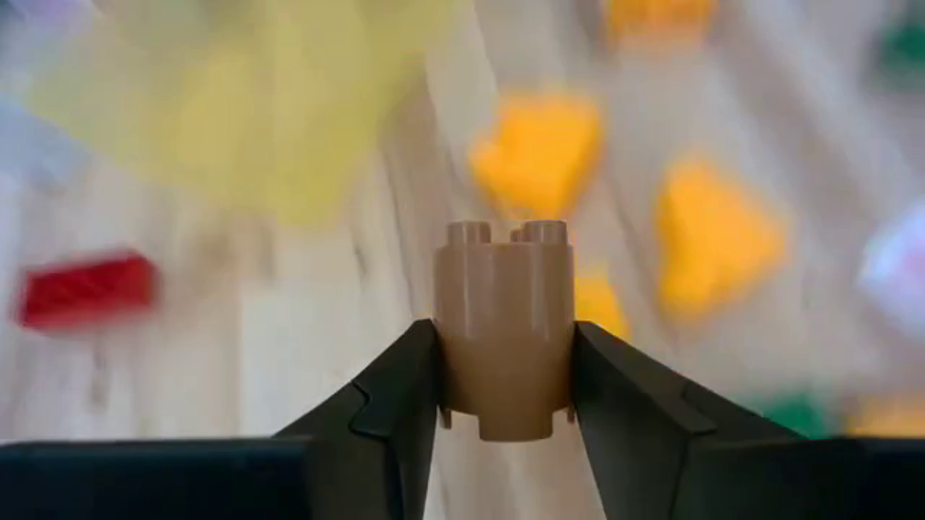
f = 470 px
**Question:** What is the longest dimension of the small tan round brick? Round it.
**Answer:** 0.04 m

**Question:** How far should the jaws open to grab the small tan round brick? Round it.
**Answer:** 0.03 m

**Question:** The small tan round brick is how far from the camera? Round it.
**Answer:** 0.09 m

